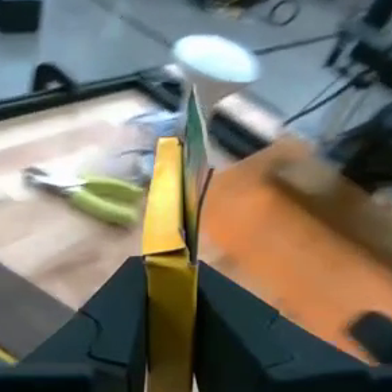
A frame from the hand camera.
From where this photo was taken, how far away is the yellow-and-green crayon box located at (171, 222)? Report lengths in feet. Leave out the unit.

0.3

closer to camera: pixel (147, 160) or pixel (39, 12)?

pixel (147, 160)

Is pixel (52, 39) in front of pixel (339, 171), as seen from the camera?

no

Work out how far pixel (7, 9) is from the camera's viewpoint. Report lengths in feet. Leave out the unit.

8.1

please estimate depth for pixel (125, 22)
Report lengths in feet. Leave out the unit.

11.0

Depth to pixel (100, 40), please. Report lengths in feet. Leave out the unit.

9.6

